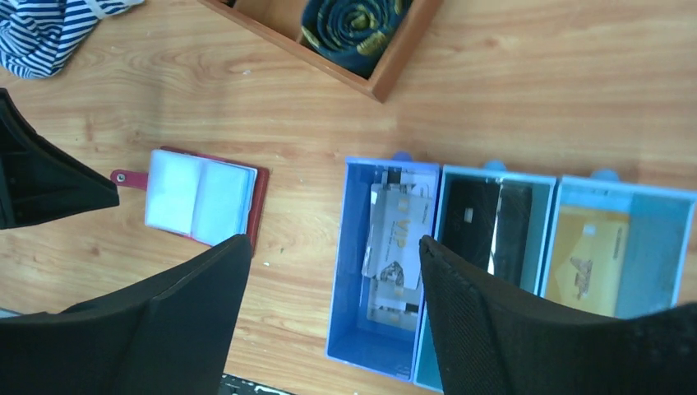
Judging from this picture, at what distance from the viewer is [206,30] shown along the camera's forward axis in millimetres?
423

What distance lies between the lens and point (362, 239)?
337 millimetres

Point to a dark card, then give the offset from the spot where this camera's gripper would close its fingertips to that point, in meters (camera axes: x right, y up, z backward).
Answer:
(481,222), offset (0.123, -0.004, -0.154)

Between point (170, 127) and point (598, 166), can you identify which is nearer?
point (598, 166)

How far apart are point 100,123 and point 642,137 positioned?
2.011ft

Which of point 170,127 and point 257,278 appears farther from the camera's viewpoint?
point 170,127

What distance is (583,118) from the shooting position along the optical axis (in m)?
0.29

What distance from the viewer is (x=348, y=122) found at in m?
0.36

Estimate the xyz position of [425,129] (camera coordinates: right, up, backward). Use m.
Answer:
(0.077, 0.063, -0.337)

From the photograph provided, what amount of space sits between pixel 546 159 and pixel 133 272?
49.9 centimetres

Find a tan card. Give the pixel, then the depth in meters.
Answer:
(588, 259), 0.286 meters

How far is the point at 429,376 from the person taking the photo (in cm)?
26.6

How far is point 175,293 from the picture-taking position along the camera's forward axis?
0.09 metres

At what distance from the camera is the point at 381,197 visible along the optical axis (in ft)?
1.11

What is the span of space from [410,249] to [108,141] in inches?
16.97

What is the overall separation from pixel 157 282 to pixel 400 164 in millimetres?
203

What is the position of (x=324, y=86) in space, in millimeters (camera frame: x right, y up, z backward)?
(-22, 114, -372)

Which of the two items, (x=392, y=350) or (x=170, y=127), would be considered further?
(x=170, y=127)

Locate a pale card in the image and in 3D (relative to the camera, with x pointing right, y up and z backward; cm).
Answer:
[399,239], at (5.1, -4.1, -33.2)

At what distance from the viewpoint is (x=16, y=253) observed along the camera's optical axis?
0.55 metres
